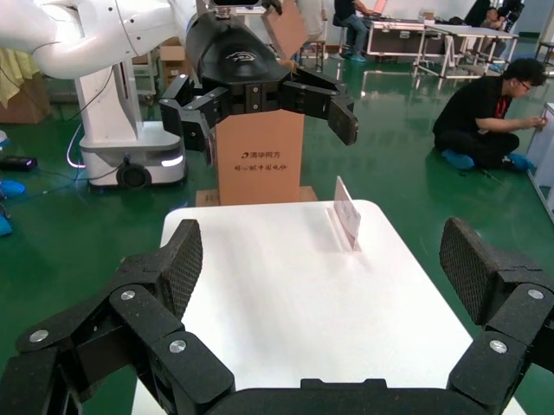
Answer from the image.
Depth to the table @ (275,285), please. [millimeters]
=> 723 millimeters.
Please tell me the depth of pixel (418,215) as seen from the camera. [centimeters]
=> 230.9 centimeters.
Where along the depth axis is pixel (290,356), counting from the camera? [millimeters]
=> 591 millimeters.
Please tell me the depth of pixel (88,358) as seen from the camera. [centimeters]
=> 9.4 centimeters.
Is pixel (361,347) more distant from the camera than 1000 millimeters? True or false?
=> False.
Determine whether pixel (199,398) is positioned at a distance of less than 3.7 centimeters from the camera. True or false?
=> False.
